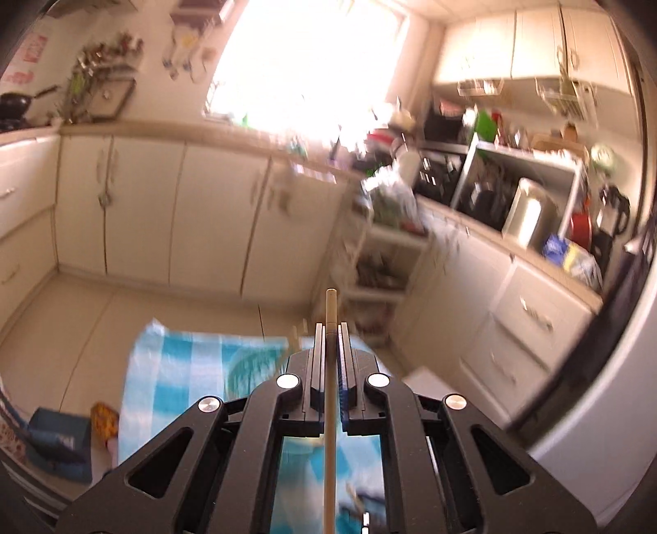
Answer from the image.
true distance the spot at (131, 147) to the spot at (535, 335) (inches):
65
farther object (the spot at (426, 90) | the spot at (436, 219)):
spot at (426, 90)
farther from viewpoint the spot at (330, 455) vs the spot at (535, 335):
spot at (535, 335)
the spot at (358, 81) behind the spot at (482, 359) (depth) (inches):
26
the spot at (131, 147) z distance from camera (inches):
28
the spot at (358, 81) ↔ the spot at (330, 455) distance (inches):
75
